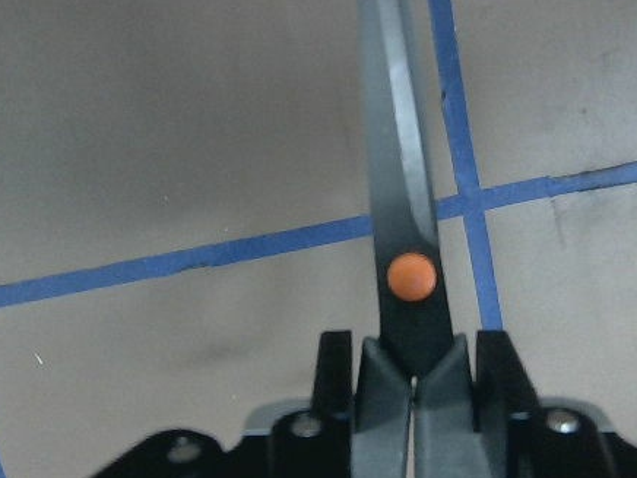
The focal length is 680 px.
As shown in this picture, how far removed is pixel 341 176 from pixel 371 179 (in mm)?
150

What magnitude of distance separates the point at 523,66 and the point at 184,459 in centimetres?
24.5

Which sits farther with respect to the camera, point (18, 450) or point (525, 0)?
point (18, 450)

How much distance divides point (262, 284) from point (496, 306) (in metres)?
0.11

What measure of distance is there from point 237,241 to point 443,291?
6.57 inches

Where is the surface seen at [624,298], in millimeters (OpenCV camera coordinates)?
(144, 28, 312)

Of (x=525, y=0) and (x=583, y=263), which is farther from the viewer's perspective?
(x=583, y=263)

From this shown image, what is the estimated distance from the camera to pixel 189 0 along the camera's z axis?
283mm

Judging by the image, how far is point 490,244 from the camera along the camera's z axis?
1.003 ft

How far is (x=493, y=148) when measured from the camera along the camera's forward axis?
298 millimetres

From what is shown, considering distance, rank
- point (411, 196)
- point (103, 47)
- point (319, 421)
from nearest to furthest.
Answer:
point (319, 421)
point (411, 196)
point (103, 47)

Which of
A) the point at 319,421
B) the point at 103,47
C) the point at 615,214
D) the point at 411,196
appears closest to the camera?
the point at 319,421

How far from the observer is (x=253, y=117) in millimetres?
292

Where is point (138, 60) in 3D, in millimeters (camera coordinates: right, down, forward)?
(-76, -75, 286)

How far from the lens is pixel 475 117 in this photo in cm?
29.5

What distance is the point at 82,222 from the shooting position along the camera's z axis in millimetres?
296

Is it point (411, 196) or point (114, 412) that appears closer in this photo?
point (411, 196)

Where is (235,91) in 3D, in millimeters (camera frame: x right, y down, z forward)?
(-35, -63, 290)

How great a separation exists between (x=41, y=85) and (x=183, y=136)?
0.06 meters

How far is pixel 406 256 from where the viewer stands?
0.14 metres

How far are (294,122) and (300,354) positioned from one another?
0.10 m

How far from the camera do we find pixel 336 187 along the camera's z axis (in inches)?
11.72

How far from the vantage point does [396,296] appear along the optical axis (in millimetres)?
148
